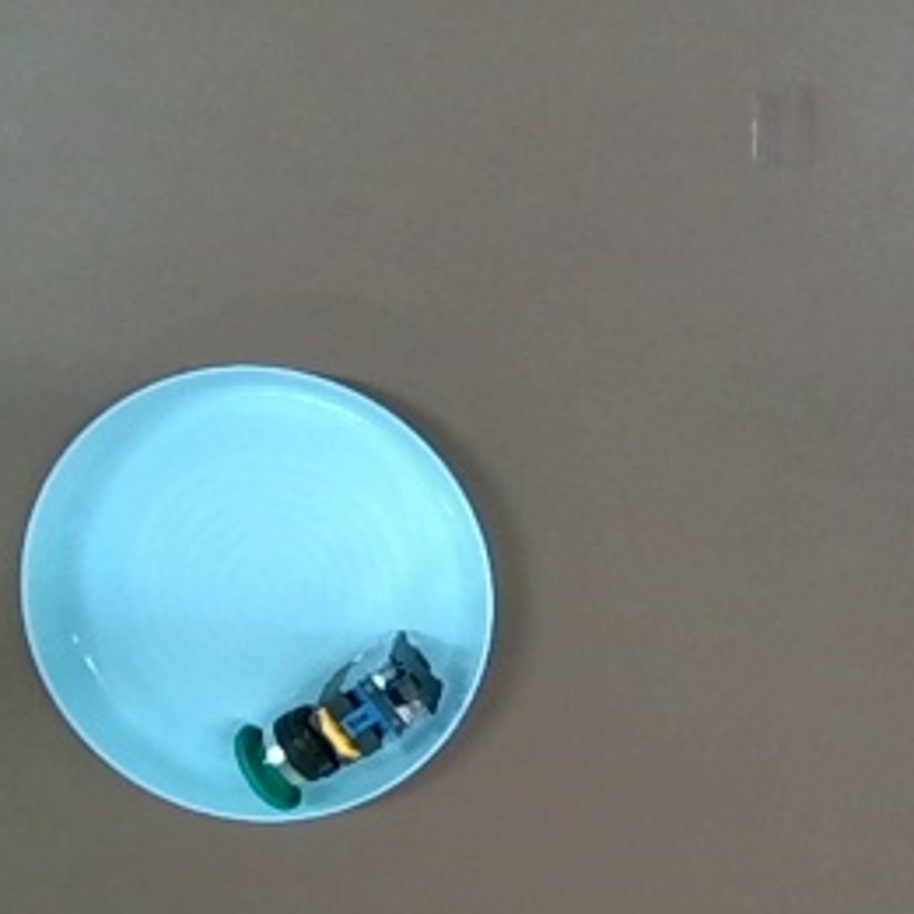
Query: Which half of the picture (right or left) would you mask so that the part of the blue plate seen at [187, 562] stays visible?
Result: Right.
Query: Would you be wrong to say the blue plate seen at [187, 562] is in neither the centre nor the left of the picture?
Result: Yes.
